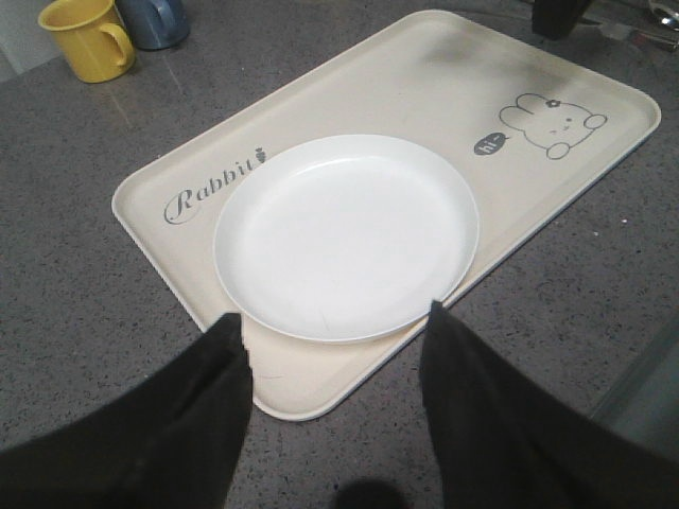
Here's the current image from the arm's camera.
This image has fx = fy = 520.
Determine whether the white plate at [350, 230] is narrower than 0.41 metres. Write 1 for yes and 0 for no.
1
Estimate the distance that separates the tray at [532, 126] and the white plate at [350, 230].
0.177 metres.
